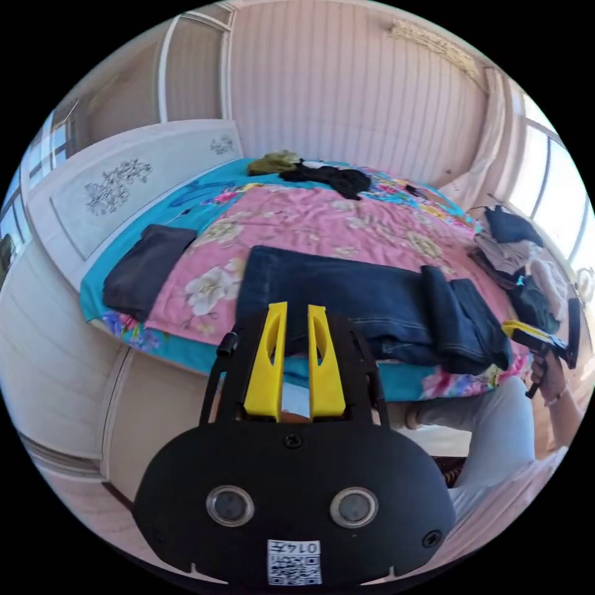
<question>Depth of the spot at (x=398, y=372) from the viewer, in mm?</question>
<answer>It's 355 mm away.</answer>
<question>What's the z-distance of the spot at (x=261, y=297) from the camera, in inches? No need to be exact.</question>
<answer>Its depth is about 15 in.</answer>
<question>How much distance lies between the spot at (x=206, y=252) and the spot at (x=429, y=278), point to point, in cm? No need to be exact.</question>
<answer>I'd say 66 cm.</answer>
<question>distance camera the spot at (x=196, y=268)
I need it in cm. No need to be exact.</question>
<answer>45 cm.</answer>
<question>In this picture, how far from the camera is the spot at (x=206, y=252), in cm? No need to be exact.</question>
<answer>Maybe 50 cm.</answer>
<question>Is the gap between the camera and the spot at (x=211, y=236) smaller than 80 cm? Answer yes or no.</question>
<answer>yes</answer>
